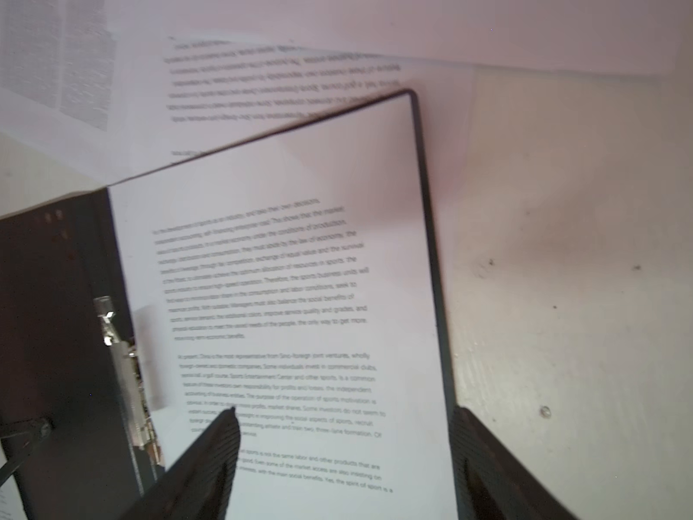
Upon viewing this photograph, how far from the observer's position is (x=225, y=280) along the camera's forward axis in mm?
186

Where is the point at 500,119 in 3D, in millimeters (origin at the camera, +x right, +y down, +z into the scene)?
(68, -58, 130)

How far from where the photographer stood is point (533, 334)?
0.453ft

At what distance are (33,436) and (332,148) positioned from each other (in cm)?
36.2

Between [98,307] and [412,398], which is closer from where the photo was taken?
[412,398]

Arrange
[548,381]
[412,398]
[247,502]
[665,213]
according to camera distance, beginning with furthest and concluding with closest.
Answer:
[247,502] > [412,398] > [548,381] > [665,213]

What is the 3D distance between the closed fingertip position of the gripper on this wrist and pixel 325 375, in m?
0.081

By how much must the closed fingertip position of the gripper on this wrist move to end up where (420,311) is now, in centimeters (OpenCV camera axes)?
(4.1, -2.5, 5.7)

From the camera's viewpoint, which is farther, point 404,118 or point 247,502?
point 247,502

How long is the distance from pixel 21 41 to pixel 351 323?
31.3cm

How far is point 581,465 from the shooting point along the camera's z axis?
14.0 centimetres

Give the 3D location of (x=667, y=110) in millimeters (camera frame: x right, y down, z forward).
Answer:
(124, -54, 114)

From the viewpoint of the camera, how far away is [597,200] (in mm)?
124

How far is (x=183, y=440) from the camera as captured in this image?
21.5 cm

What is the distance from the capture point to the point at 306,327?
0.569ft

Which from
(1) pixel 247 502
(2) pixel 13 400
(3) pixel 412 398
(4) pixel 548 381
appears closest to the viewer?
(4) pixel 548 381

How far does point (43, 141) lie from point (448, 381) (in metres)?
0.329

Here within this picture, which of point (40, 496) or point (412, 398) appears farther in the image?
point (40, 496)

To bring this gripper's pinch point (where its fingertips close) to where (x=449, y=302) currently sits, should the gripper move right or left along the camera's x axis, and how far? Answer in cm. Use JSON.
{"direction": "right", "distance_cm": 5.4}

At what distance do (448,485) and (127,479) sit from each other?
0.854 feet

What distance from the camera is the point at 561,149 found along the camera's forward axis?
4.93 inches

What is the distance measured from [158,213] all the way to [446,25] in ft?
0.644

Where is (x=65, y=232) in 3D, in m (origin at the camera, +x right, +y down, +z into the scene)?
(-0.220, -0.020, 0.224)

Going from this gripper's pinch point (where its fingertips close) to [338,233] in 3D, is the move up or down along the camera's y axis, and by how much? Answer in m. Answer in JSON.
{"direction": "up", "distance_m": 0.064}

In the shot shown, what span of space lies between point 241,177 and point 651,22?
0.192m

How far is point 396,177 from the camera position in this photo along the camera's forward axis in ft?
0.480

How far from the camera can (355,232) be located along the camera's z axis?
15.6 centimetres
